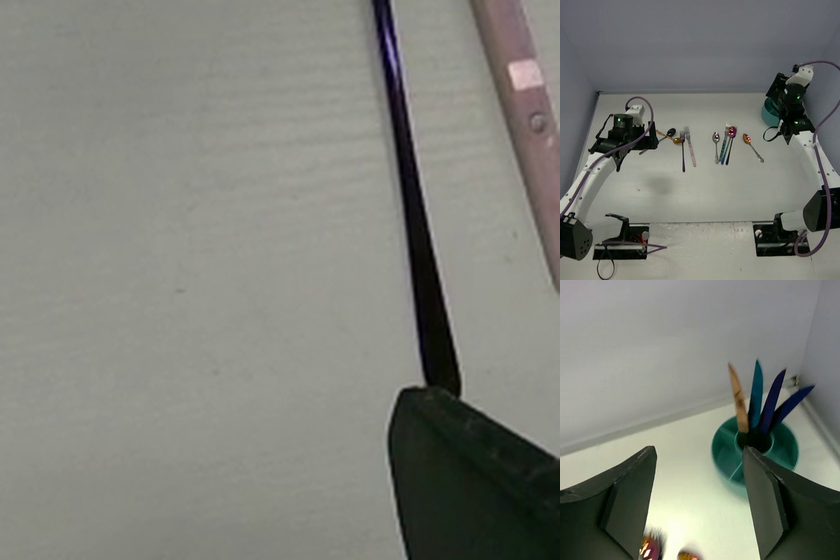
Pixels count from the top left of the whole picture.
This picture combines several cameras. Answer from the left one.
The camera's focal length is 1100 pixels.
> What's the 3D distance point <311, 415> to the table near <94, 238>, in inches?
3
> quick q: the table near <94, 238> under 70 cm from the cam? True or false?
True
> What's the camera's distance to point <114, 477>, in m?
0.32
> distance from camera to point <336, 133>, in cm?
34
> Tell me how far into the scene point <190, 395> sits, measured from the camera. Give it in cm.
33
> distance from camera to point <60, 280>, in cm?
31
